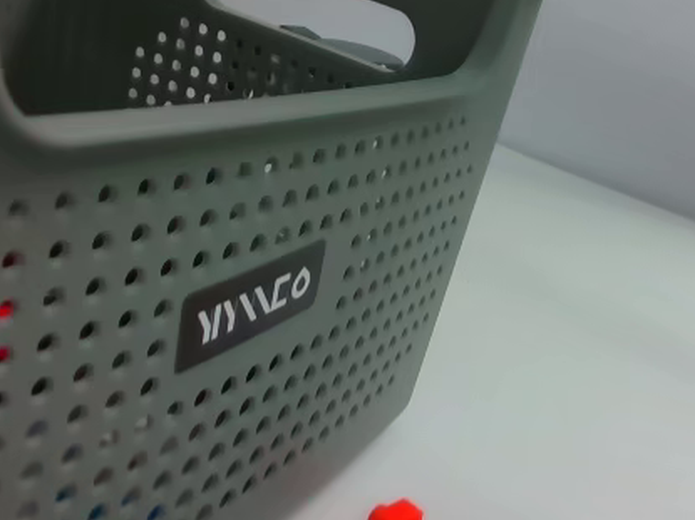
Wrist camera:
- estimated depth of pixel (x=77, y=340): 21.5 cm.
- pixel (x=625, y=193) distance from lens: 88.3 cm.
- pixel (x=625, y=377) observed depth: 52.1 cm.
